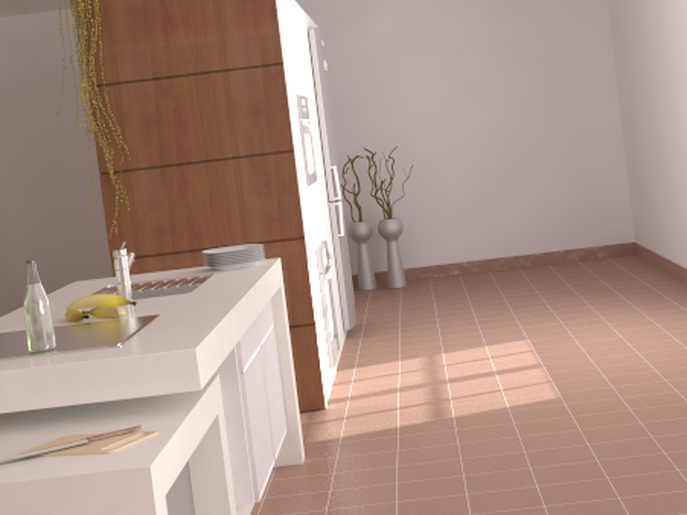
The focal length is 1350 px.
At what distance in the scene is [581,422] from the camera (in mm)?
5391

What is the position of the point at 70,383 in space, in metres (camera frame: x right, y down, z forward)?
(-0.64, 0.29, 3.21)

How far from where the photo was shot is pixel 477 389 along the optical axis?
6295mm

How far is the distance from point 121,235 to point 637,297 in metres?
3.67

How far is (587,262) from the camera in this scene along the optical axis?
10.7 meters

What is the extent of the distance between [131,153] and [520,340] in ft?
8.23

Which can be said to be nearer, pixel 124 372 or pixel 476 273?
pixel 124 372

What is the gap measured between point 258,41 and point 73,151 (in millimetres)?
5165

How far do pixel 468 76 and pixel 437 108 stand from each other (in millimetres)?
353

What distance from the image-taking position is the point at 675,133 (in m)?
8.62

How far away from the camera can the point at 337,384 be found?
685 cm

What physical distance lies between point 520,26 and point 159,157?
522 centimetres

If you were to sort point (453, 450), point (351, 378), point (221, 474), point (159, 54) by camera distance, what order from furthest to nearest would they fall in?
point (351, 378) > point (159, 54) > point (453, 450) > point (221, 474)

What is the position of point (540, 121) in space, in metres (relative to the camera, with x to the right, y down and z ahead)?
(1.58, -1.09, 10.76)

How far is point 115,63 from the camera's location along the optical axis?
6.15m

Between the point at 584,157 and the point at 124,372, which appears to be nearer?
the point at 124,372

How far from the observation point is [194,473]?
3657 mm

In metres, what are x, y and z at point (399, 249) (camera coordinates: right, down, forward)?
(0.46, -0.07, 10.91)

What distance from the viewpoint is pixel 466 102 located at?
10.8 m

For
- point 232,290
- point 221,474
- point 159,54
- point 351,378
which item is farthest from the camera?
point 351,378

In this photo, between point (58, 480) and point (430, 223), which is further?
point (430, 223)

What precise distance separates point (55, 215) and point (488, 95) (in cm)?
363

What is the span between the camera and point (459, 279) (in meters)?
10.6
